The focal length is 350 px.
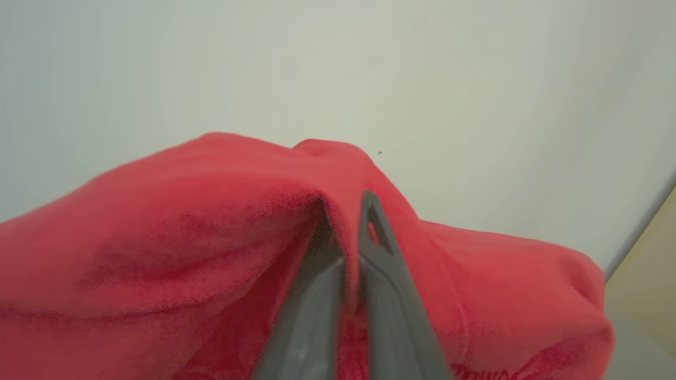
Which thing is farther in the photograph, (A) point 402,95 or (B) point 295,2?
(A) point 402,95

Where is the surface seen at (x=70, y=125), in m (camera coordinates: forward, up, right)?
(0.397, 0.071, -0.294)

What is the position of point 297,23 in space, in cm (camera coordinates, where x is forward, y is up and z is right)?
(39.9, 19.0, -4.5)

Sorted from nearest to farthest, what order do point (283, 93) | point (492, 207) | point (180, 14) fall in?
point (180, 14), point (283, 93), point (492, 207)

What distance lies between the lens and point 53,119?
0.391 meters

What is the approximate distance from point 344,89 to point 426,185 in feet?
0.624

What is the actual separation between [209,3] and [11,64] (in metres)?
0.206

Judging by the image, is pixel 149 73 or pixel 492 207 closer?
pixel 149 73

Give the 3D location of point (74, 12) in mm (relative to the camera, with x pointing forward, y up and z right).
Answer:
(351, 175, -259)

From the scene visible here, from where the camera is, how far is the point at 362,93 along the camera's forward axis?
0.452 meters

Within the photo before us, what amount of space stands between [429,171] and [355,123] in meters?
0.134

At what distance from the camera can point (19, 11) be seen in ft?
1.115

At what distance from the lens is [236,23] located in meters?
0.386

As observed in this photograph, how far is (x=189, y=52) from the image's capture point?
15.38 inches

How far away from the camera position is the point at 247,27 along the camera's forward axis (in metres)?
0.390

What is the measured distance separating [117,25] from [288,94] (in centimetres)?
18.5

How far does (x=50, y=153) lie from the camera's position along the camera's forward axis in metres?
0.406

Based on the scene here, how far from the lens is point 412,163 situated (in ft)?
1.634

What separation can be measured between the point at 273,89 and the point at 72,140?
0.231 metres

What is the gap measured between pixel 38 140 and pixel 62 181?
0.051 m

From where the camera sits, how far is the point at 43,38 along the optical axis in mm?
355

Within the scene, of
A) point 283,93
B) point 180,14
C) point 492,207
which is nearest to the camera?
point 180,14

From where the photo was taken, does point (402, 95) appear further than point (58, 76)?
Yes
